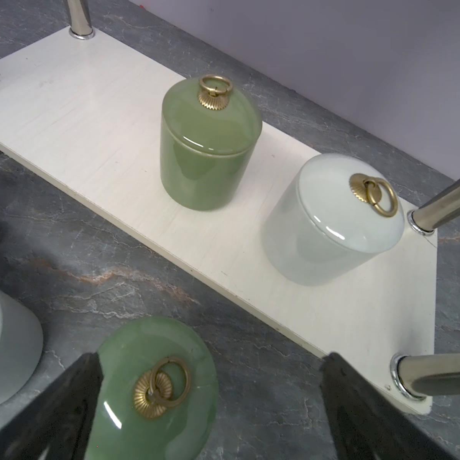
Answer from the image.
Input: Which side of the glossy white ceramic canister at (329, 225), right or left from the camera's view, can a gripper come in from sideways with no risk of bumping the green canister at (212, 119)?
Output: right
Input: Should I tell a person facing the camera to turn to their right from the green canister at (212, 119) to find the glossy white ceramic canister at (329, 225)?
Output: no
